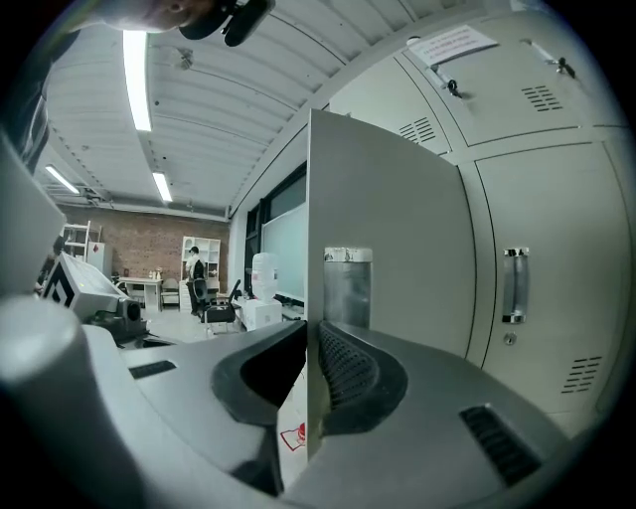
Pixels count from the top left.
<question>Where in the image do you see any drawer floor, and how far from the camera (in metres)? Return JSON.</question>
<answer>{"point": null, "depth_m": null}</answer>
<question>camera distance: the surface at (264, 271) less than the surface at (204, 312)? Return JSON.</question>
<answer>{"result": true}</answer>
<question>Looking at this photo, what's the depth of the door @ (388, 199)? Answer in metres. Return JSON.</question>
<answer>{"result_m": 0.13}</answer>
